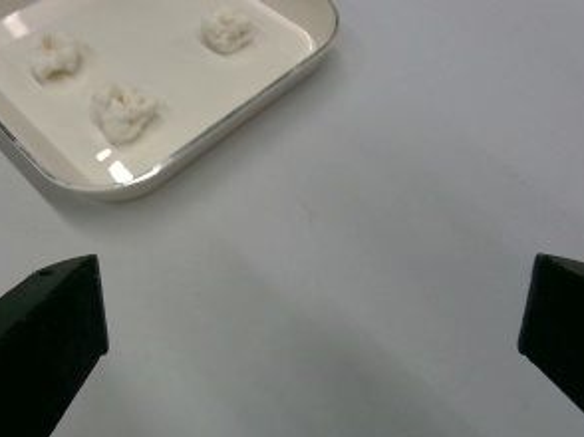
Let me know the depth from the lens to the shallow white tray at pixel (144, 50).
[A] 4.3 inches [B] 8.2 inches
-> B
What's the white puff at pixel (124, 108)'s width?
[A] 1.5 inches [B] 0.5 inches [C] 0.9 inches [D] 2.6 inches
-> C
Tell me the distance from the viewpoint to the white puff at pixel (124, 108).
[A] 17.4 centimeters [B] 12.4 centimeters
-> A
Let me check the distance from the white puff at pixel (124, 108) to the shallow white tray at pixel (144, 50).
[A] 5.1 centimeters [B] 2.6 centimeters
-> A
